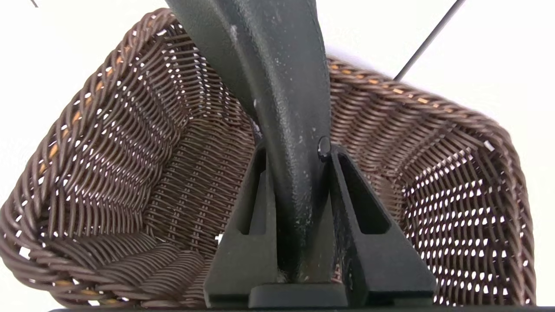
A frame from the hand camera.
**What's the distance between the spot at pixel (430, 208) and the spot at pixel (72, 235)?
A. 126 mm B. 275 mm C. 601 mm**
B. 275 mm

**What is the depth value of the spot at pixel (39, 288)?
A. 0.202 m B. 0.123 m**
B. 0.123 m

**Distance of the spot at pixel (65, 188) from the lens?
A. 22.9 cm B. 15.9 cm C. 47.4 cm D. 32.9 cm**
B. 15.9 cm

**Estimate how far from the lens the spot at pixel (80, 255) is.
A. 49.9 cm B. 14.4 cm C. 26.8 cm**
B. 14.4 cm

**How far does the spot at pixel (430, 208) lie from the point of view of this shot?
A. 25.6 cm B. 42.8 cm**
A. 25.6 cm

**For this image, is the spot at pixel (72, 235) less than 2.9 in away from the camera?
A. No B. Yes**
A. No

